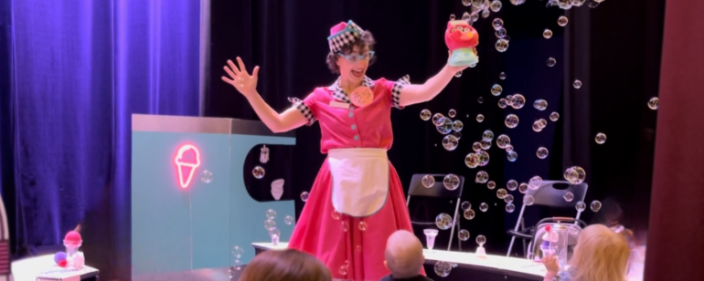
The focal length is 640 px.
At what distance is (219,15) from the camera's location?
432 cm

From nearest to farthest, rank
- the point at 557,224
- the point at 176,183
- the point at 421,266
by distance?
the point at 421,266 < the point at 557,224 < the point at 176,183

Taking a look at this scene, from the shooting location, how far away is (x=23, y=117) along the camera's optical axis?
3661mm

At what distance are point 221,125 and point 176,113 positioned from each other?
582 millimetres

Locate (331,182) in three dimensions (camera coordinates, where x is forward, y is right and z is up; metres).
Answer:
(2.17, -0.07, -0.14)

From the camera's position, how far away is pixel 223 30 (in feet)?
14.2

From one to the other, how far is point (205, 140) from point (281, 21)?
126 centimetres

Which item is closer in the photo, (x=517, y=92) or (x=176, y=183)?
(x=176, y=183)

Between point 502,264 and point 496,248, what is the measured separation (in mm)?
2145

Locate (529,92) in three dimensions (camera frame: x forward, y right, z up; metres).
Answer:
(4.81, 1.32, 0.36)

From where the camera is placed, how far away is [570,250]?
288 centimetres

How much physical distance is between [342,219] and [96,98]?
2.41 metres

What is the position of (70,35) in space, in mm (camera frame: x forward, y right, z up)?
(3837, -1695, 637)

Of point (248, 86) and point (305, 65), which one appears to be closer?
point (248, 86)

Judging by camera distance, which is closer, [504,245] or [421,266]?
[421,266]

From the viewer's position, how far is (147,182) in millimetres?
3567

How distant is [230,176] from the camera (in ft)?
12.8

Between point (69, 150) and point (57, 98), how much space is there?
32 cm

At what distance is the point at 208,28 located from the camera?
14.2 feet

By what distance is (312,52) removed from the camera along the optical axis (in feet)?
15.7

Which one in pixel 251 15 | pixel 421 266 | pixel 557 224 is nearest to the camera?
pixel 421 266

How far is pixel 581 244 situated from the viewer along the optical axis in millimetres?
2000

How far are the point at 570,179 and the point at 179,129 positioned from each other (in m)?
2.16
